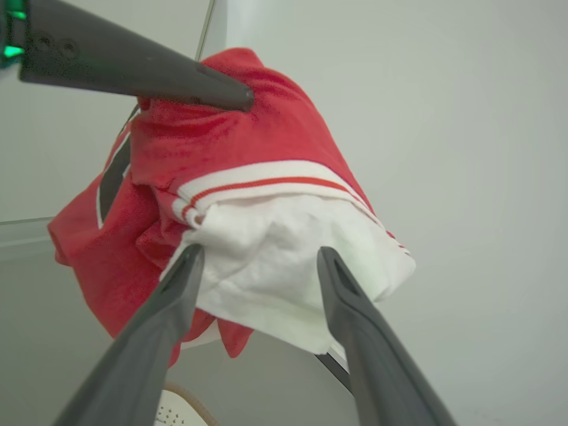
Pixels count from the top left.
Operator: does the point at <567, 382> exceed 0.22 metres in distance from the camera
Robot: yes
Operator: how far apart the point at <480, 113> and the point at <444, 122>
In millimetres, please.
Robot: 57 millimetres
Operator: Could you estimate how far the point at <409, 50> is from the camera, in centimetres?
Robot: 59.5 centimetres
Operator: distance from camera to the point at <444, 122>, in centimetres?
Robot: 56.2 centimetres
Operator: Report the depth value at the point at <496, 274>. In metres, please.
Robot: 0.487 metres
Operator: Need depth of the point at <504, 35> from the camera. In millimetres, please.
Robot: 498 millimetres
